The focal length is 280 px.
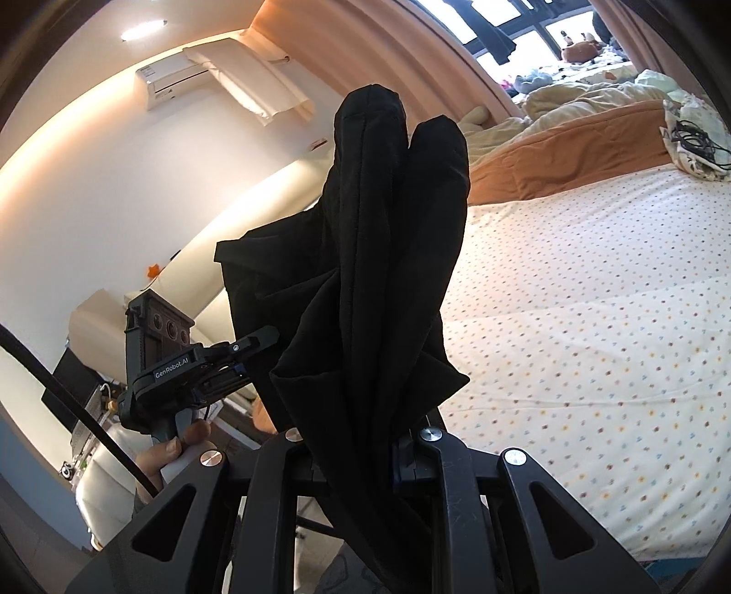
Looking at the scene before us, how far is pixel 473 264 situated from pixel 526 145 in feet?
1.497

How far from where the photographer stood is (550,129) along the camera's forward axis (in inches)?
23.19

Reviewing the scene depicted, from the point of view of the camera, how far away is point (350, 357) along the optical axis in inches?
3.22

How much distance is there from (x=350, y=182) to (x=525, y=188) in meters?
0.877

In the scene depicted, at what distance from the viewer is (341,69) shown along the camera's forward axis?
134.8 centimetres

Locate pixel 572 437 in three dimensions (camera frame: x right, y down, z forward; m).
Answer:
(0.237, 0.142, 0.234)

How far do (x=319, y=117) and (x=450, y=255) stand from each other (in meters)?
1.937

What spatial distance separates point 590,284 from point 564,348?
0.449 ft

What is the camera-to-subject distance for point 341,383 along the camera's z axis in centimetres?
8.1

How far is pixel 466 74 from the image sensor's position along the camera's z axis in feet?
3.421

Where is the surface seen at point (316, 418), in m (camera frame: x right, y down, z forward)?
(-0.012, 0.030, 0.076)

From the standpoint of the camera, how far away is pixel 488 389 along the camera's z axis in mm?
374

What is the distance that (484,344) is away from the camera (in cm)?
44.7

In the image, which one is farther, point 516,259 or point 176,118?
point 176,118

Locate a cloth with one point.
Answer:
(691,164)

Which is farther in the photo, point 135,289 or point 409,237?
point 135,289

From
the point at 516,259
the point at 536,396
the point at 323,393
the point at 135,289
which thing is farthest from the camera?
the point at 135,289

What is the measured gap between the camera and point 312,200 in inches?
53.34
